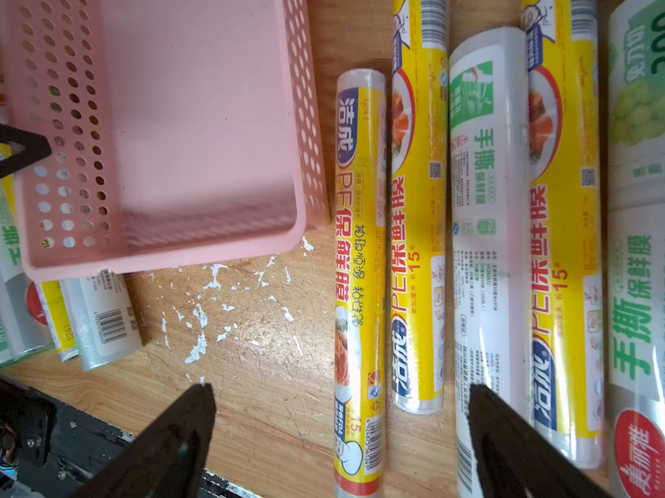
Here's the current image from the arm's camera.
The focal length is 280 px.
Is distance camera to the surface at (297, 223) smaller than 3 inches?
no
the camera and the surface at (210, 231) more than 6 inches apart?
yes
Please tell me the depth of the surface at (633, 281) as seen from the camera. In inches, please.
6.2
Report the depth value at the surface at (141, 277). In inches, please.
12.5
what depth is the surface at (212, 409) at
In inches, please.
3.9
